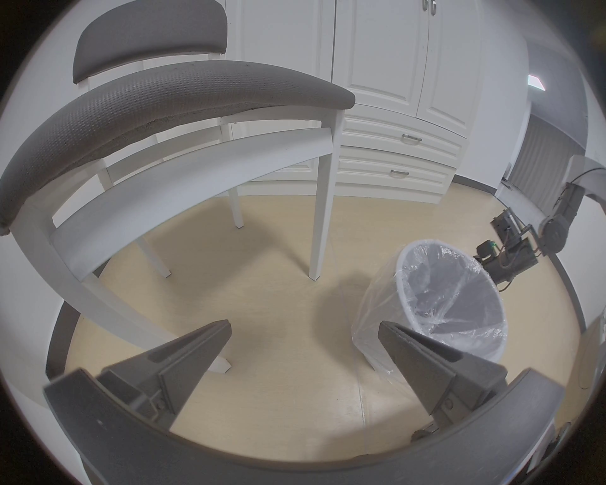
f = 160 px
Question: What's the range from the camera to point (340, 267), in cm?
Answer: 50.6 centimetres.

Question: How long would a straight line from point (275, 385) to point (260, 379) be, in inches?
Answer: 1.4 inches.

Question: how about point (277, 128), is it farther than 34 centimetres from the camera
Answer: Yes.

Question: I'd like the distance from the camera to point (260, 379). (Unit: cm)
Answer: 28.3 centimetres.

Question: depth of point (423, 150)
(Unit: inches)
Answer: 24.3 inches.

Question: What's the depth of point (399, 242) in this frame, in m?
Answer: 0.599 metres.

